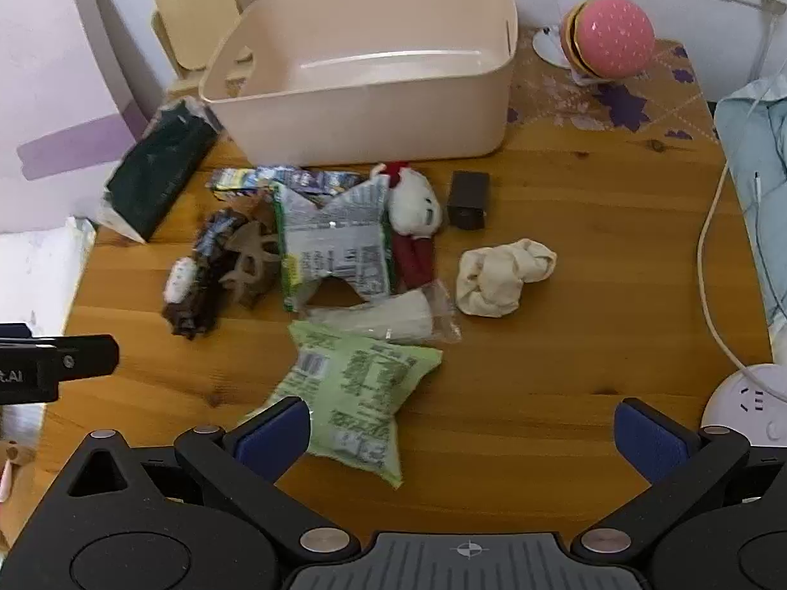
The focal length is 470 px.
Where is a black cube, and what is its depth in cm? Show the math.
Location: (469, 199)
Endpoints: (464, 231), (471, 171)
Size in the image = √((471 - 464)² + (231 - 171)²) = 60 px
True size ≈ 5.3 cm
Depth = focal length · true size / size in the image = 470 · 5.3 / 60 = 41.5 cm
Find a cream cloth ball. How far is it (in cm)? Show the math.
Location: (504, 275)
Endpoints: (455, 290), (555, 268)
Size in the image = √((555 - 455)² + (290 - 268)²) = 102 px
True size ≈ 8.2 cm
Depth = focal length · true size / size in the image = 470 · 8.2 / 102 = 37.8 cm
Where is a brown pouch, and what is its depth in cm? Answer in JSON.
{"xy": [198, 272], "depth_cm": 38.4}
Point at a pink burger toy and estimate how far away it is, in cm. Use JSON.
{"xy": [610, 36], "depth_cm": 41.1}
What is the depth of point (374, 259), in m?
0.37
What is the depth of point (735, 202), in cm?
42.5
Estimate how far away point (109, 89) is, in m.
0.52
